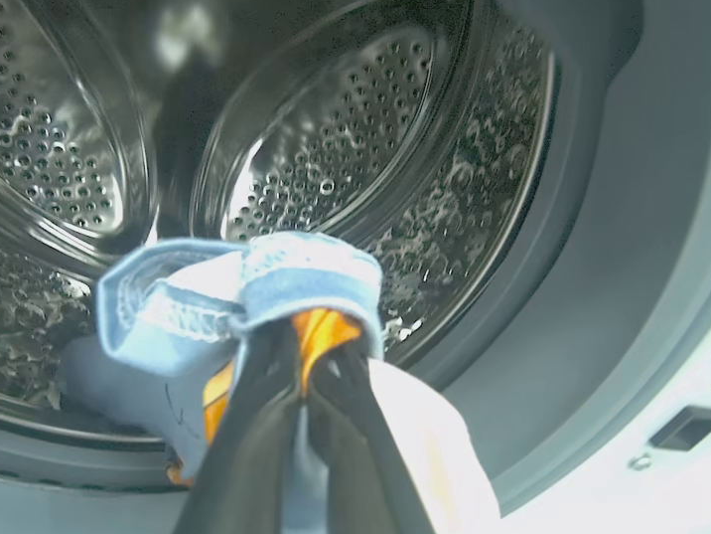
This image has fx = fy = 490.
**What distance separates the surface at (176,153) from the camera (inches)?**
Approximately 16.1 inches

**The surface at (545,454) is how far from the camera (inches)?**
Approximately 6.7 inches

**Tell me the distance from the camera to the surface at (577,384). Use inches.**
Approximately 6.1 inches

**The surface at (32,503) — depth (inches)?**
Approximately 9.2 inches

**Tell me the distance from the camera to the surface at (142,82). Use inches.**
Approximately 14.7 inches

**I need the actual distance from the surface at (176,153) to the surface at (545,454), not the on-screen one. Use inches.**
Approximately 14.2 inches

**Range to the surface at (127,39) (inches)?**
Approximately 13.9 inches

**Less than 18 inches between the lens and the surface at (686,466)? Reply YES or NO.**
YES

